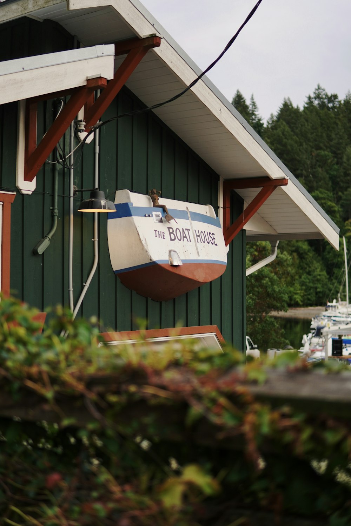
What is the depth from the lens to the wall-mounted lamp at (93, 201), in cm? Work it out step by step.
Edges: (77, 210), (115, 207)
Actual size across the view ~ 32.5 cm
Size in the image = sqrt((115 - 77)**2 + (210 - 207)**2) = 38 px
Focal length ~ 570 px
Distance = focal length * actual size / size in the image = 570 * 32.5 / 38 = 487.5 cm
